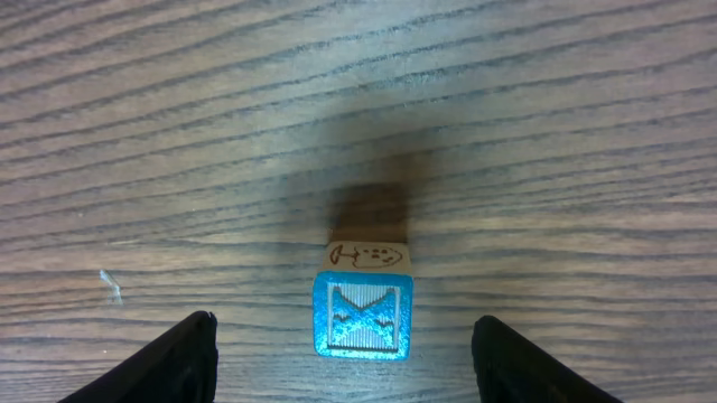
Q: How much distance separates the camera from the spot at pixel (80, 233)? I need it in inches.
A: 5.8 inches.
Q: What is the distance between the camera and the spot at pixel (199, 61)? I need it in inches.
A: 5.1 inches.
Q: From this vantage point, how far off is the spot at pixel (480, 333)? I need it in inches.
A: 3.6 inches.
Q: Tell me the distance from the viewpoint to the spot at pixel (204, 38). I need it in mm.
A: 129 millimeters.
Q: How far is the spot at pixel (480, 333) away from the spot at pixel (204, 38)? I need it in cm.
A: 13.1 centimeters.
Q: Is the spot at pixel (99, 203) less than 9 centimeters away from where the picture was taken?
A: No.
